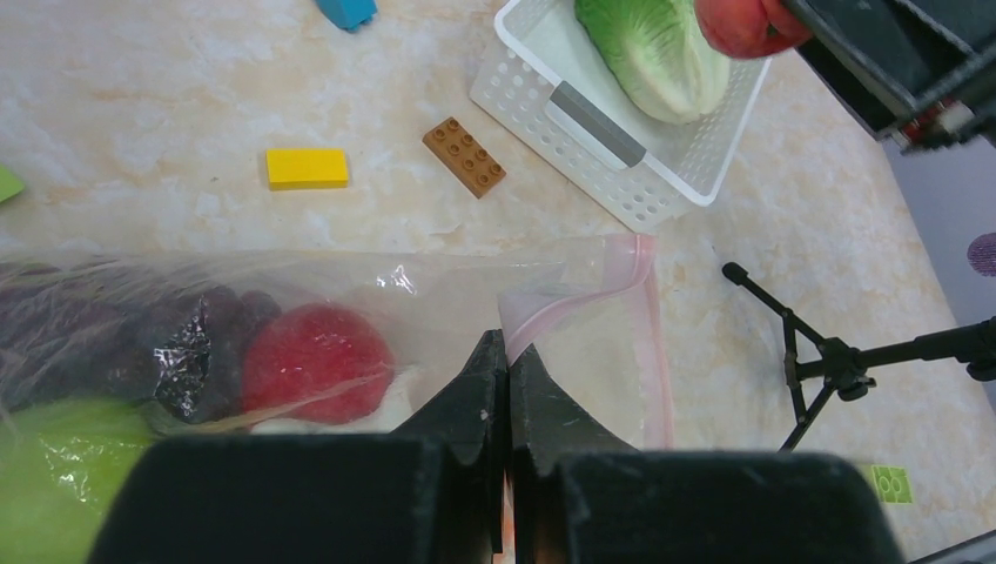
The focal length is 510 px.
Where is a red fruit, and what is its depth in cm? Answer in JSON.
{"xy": [317, 362], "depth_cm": 27.6}
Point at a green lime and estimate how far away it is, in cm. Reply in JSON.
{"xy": [60, 470], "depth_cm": 23.7}
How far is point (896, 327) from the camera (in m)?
0.568
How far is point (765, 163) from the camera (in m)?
0.570
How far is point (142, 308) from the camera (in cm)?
27.2
